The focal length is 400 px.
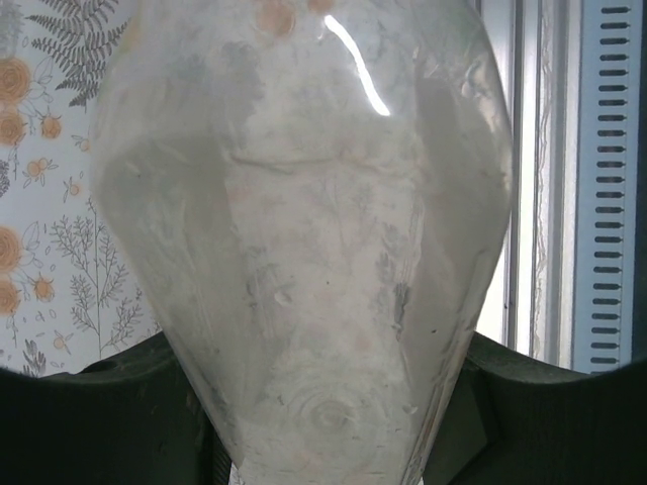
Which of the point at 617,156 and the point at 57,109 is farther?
the point at 57,109

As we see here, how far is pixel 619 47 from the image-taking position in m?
0.28

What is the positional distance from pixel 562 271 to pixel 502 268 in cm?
4.3

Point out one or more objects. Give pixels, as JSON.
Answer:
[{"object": "colourless clear bottle", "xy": [324, 253]}]

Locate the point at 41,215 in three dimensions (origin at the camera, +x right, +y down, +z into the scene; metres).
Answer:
(-0.240, -0.024, 0.338)

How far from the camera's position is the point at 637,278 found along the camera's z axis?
0.936ft

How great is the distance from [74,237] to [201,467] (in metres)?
0.31

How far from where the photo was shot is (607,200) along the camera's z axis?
0.29 m

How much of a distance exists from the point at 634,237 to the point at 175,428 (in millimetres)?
334

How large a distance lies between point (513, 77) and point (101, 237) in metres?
0.35

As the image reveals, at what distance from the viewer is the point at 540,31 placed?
0.29 metres

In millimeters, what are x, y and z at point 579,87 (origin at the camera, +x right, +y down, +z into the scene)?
(191, -115, 288)

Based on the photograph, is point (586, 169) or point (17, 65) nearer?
point (586, 169)

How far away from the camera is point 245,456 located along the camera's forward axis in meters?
0.10

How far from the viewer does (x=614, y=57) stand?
28.5cm

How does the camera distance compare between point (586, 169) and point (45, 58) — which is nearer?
point (586, 169)

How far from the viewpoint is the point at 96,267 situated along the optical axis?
333mm

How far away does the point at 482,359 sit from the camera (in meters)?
0.08
